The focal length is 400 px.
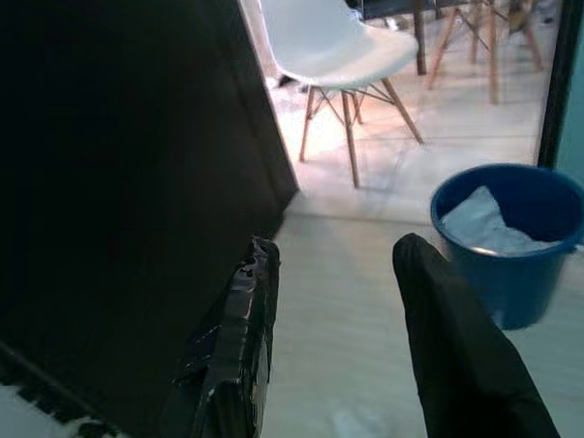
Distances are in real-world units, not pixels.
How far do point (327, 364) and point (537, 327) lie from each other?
1.559ft

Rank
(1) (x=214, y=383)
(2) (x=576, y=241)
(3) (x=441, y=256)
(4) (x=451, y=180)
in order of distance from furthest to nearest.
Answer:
(4) (x=451, y=180) → (2) (x=576, y=241) → (3) (x=441, y=256) → (1) (x=214, y=383)

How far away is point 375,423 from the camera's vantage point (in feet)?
2.68

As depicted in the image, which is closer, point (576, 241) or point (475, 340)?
point (475, 340)

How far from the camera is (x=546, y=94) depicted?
835 mm

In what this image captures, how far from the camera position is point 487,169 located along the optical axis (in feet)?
2.87

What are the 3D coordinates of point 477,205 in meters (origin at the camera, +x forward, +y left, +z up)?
(0.869, -0.412, 0.029)

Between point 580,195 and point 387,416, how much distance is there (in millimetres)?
586

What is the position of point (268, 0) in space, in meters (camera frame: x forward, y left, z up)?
(1.340, 0.079, 0.748)

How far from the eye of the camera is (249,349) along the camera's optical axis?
0.07 m

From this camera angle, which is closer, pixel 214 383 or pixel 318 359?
pixel 214 383

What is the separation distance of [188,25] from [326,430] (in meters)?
0.95

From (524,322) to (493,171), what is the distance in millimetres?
334

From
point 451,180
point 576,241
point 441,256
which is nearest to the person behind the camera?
point 441,256

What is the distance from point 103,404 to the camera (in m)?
0.80

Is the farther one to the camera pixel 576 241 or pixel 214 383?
pixel 576 241

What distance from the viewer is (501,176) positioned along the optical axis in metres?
0.87

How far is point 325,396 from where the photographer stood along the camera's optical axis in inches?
34.76

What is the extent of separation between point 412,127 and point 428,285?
152.1 centimetres

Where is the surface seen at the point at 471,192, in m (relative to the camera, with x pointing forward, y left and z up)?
(0.897, -0.410, 0.061)

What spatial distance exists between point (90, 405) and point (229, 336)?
88.4 cm

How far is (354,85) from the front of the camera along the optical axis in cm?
118.2

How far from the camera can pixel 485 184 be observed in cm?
89.0
